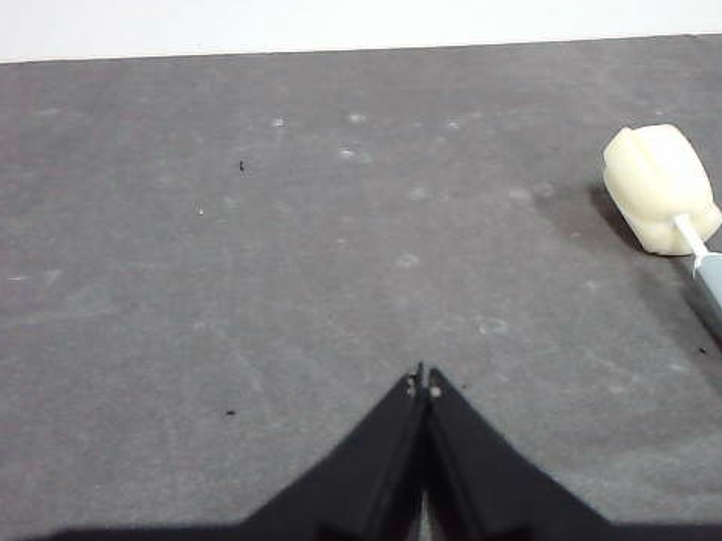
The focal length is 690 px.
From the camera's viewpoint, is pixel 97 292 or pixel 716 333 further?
pixel 97 292

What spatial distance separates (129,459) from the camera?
0.28 meters

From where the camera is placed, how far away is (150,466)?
27.7cm

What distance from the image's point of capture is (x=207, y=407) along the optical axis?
0.30 m

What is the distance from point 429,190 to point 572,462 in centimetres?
24.1

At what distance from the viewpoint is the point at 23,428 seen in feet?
0.97

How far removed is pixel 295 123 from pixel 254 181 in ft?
0.36

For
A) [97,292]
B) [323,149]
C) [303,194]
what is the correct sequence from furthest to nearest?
1. [323,149]
2. [303,194]
3. [97,292]

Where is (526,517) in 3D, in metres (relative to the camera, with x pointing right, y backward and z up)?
(0.019, -0.079, -0.028)

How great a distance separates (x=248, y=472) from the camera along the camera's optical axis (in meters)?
0.27

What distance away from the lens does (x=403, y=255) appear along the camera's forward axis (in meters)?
0.40

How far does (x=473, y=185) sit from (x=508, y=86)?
21.6 cm

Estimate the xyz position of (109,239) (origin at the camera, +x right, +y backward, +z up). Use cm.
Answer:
(-14.6, -42.3, 1.9)

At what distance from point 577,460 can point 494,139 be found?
0.33m

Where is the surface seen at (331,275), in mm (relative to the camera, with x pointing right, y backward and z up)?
(-16, -384, -3)

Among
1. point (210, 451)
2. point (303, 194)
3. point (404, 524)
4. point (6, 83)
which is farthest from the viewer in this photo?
point (6, 83)

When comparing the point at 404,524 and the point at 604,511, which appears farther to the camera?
the point at 604,511

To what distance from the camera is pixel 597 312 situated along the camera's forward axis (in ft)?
1.14

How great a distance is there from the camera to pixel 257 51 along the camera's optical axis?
28.92 inches

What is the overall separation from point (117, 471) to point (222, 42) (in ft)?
1.80

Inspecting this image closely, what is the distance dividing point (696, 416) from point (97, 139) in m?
0.46

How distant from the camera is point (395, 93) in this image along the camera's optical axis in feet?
2.06

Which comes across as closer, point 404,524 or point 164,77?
point 404,524
